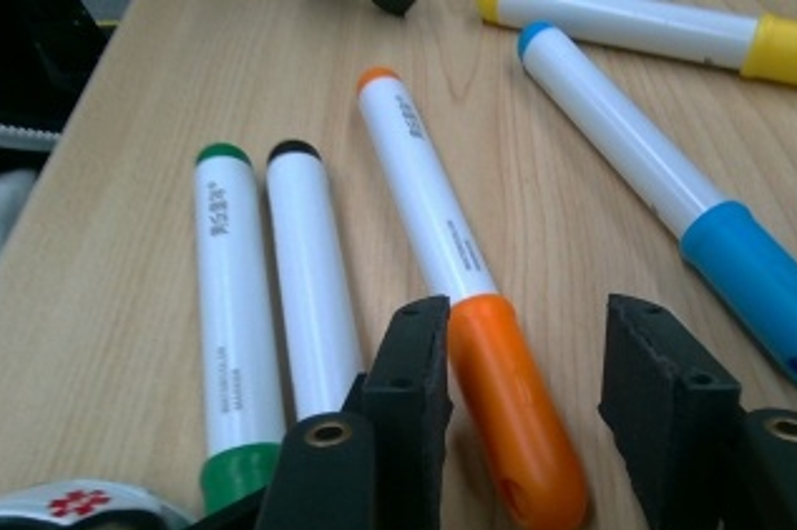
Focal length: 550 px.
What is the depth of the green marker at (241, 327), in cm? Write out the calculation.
Actual size ≈ 1.4 cm
Edges: (203, 329), (275, 327)
Size in pixels = √((275 - 203)² + (329 - 327)²) = 72 px
Depth = focal length · actual size / size in pixels = 550 · 1.4 / 72 = 10.7 cm
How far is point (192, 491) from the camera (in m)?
0.110
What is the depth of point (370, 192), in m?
0.151
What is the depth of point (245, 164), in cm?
14.2
